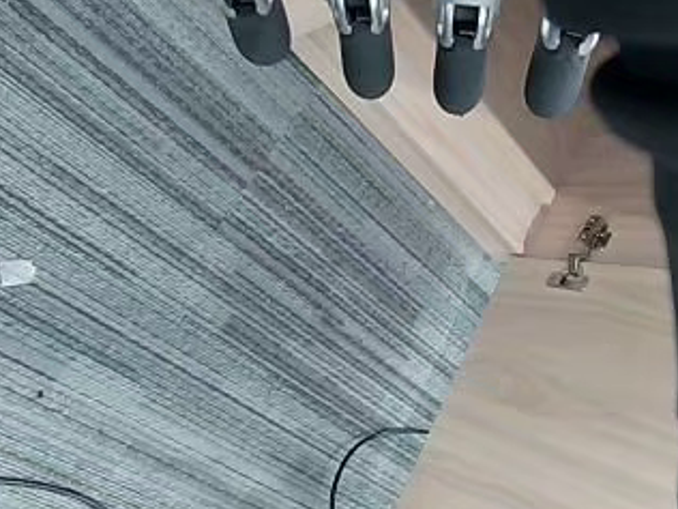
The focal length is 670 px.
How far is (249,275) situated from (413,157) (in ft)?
0.76

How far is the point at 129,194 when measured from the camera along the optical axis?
64.4cm

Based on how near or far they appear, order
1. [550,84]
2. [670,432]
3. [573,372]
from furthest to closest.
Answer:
[573,372], [670,432], [550,84]

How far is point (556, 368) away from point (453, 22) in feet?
2.04

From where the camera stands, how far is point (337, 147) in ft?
2.50

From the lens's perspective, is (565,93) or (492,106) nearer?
(565,93)

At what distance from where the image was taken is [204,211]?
68.3 centimetres

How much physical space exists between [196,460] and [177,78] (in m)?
0.38

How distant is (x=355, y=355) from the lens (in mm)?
791

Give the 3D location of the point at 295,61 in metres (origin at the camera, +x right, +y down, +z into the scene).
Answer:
(-0.044, -0.205, 0.728)

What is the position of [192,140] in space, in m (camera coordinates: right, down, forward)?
(-0.140, -0.110, 0.673)

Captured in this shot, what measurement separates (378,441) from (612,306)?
325 millimetres

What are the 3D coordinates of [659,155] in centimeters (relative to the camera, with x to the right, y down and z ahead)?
(3.1, -1.0, 6.2)

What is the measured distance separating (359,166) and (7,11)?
361mm

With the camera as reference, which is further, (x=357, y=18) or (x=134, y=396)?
(x=134, y=396)

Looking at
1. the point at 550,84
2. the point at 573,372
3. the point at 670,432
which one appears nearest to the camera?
the point at 550,84

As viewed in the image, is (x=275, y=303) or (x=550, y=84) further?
(x=275, y=303)

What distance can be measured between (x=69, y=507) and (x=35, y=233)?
24.9 centimetres

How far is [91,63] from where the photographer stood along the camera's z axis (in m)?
0.62

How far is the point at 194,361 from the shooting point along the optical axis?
0.69m

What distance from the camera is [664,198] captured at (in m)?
0.07

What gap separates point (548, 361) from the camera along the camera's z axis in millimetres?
733

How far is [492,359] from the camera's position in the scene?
0.80 meters
